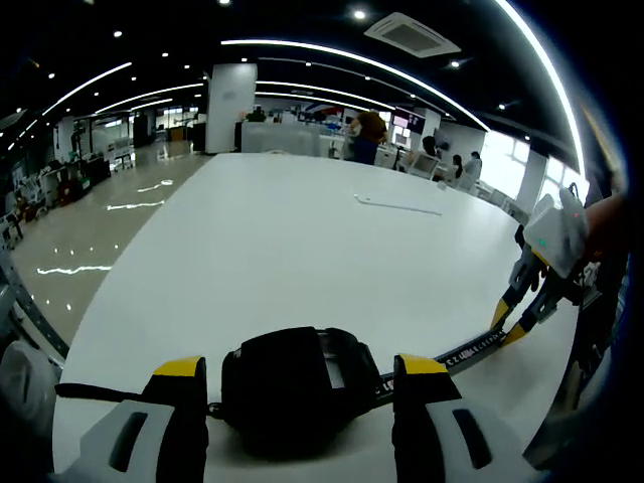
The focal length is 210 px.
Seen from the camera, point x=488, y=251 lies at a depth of 42.1 cm.
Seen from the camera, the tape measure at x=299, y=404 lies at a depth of 7.2 cm.
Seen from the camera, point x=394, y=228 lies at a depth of 41.0 cm.
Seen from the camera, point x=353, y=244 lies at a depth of 33.3 cm.
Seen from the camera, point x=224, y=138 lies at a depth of 461.2 cm.
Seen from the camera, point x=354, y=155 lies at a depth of 288.0 cm.
